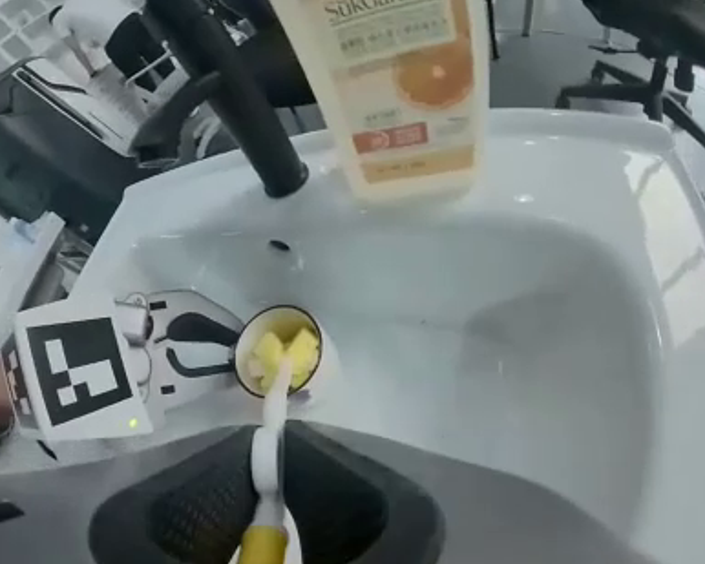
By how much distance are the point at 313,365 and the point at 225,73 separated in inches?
8.54

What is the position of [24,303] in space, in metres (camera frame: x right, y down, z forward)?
(-0.959, 0.062, 0.454)

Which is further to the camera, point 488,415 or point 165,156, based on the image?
point 488,415

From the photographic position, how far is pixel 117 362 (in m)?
0.12

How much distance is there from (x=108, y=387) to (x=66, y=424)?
1.27 inches

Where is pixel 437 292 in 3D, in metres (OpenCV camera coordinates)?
(0.079, 0.010, 0.261)

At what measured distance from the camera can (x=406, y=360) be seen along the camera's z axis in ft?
0.90

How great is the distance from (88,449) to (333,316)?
313mm

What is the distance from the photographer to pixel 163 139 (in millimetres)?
116

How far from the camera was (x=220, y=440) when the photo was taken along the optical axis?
0.08 m

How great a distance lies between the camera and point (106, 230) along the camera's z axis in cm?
34.3

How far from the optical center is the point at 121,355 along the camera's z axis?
12.3 cm

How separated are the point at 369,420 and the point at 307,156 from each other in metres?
0.27

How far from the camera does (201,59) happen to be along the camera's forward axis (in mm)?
135

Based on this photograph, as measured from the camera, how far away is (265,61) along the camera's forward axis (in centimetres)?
46.1

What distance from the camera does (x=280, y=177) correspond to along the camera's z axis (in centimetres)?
23.6

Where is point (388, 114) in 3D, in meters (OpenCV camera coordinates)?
(0.024, -0.096, 0.150)

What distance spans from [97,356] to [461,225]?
252 millimetres

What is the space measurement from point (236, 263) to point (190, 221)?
76 mm

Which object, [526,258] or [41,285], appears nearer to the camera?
[526,258]

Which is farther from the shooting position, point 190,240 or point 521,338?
point 190,240

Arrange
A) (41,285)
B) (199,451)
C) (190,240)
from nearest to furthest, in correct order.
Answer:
(199,451) → (190,240) → (41,285)

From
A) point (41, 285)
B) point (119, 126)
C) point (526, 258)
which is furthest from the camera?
point (119, 126)
